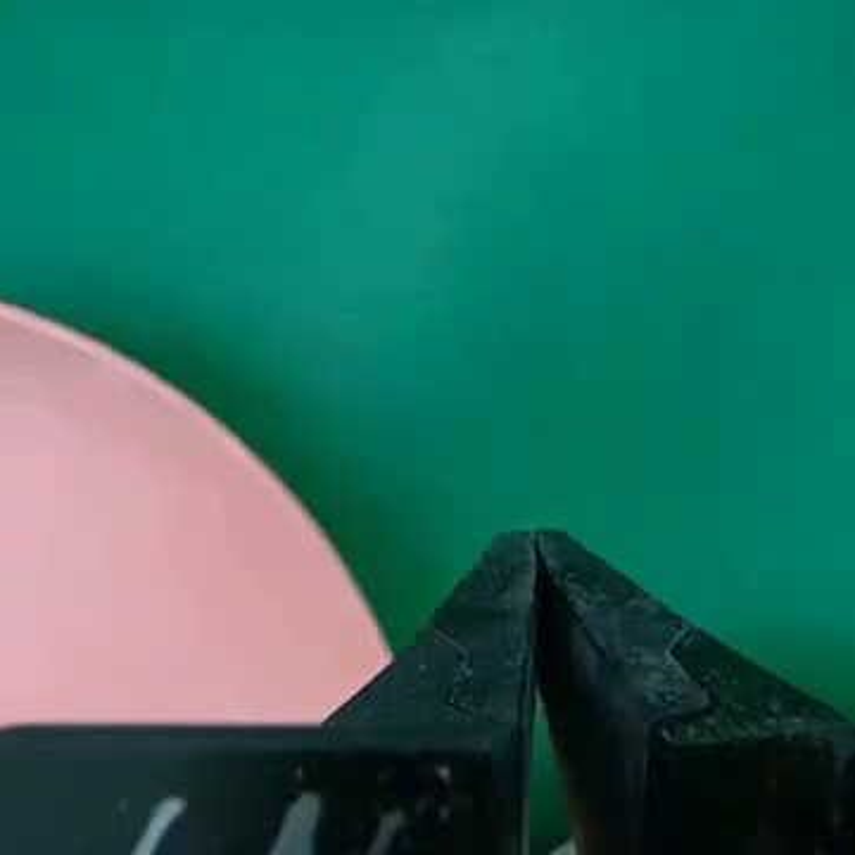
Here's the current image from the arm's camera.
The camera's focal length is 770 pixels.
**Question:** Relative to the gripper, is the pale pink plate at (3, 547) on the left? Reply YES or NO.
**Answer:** YES.

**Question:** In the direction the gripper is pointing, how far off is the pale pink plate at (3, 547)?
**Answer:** Something like 4.3 centimeters.

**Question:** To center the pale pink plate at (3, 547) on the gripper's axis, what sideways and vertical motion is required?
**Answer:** The gripper should go 10.4 centimeters to the left and 2.0 centimeters down.

